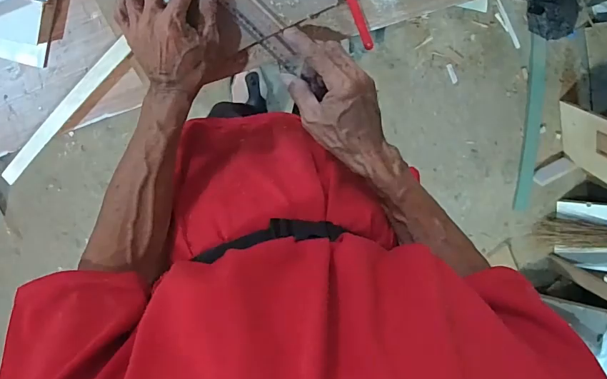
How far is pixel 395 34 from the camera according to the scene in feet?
4.057

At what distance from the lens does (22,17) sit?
0.395 metres

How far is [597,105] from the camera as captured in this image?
1.459m

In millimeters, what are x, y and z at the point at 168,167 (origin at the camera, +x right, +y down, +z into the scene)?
(-129, -20, 409)

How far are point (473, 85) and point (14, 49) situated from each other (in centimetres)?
131.2

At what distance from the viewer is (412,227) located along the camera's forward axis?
0.428 metres

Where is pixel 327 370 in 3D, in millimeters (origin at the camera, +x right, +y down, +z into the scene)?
(15, 95, 218)

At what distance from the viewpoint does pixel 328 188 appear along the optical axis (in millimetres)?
429

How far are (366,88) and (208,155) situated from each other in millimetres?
203

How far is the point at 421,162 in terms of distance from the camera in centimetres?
143.2

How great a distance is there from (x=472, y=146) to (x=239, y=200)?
119.9 cm

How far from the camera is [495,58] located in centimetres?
133.4

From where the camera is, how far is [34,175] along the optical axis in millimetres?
1249

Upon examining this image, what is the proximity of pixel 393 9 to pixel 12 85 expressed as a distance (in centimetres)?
48.1

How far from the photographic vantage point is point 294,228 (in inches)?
15.02

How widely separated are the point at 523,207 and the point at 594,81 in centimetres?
57.0

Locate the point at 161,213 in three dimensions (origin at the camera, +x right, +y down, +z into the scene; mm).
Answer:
(-132, 24, 398)
